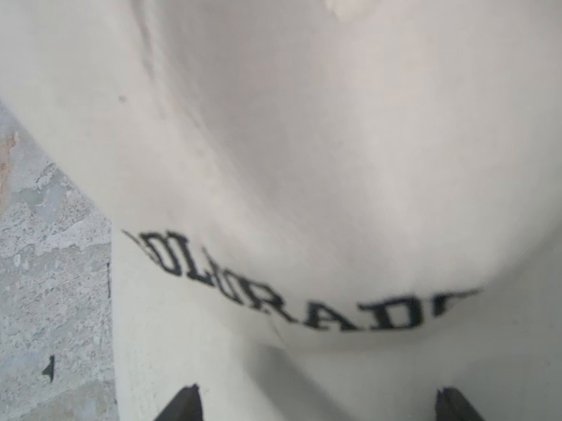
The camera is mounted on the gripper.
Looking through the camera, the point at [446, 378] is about 11.9 cm away.
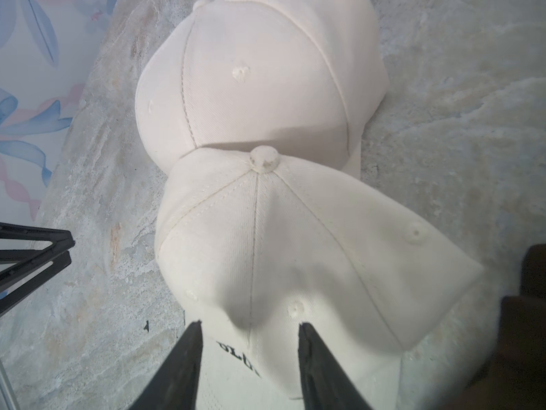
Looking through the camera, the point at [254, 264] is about 10.1 cm away.
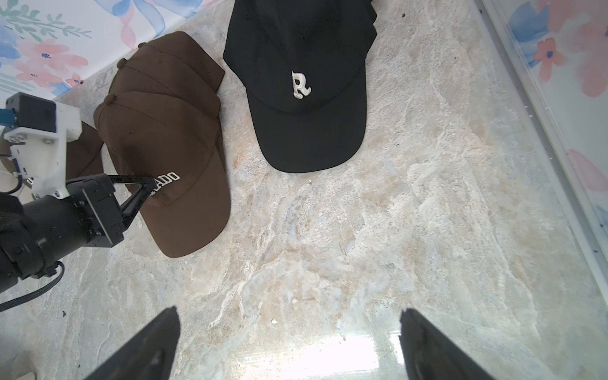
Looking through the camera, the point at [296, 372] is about 33.0 cm away.
